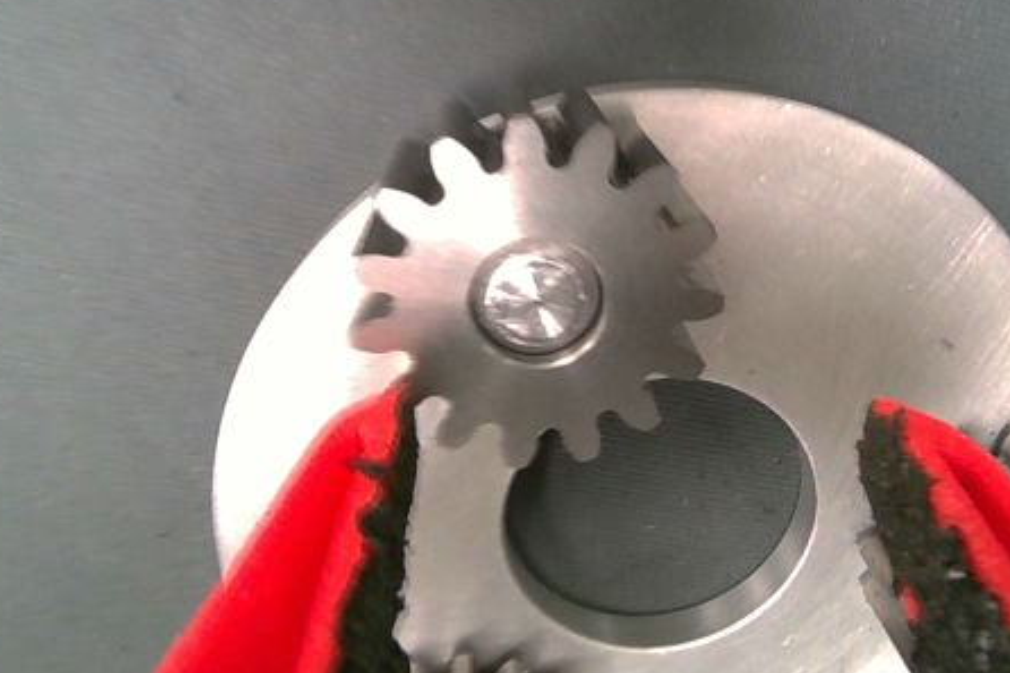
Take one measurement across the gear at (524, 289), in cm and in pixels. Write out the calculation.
Real span ~ 3.8 cm
Endpoints: (418, 386), (665, 163)
Apparent span = sqrt((665 - 418)**2 + (386 - 163)**2) = 333 px
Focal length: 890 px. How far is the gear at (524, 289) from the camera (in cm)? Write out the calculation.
Distance = focal length * real span / apparent span = 890 * 3.8 / 333 = 10.2 cm
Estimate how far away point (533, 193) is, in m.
0.095
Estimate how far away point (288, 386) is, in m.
0.133
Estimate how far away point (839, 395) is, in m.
0.139
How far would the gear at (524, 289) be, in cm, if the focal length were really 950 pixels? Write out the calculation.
Distance = focal length * real span / apparent span = 950 * 3.8 / 333 = 10.8 cm
